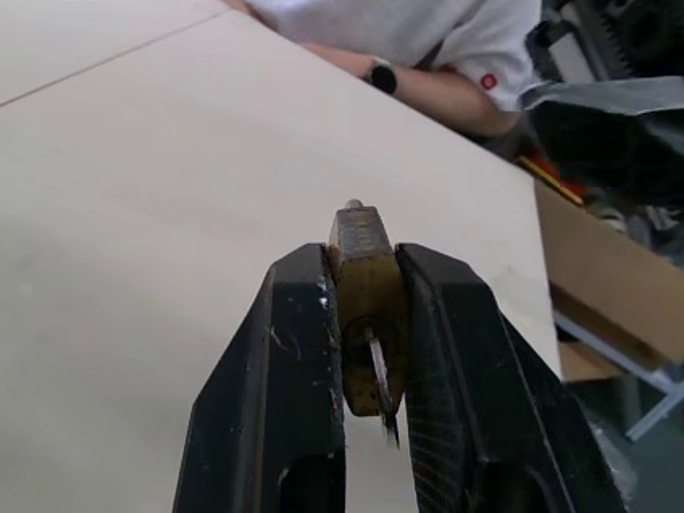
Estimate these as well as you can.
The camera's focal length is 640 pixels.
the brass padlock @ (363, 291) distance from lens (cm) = 9.1
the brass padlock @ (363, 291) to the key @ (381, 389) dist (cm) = 1.4
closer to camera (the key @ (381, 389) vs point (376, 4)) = key @ (381, 389)
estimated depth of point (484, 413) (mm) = 64
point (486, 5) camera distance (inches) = 30.0
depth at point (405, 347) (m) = 0.091
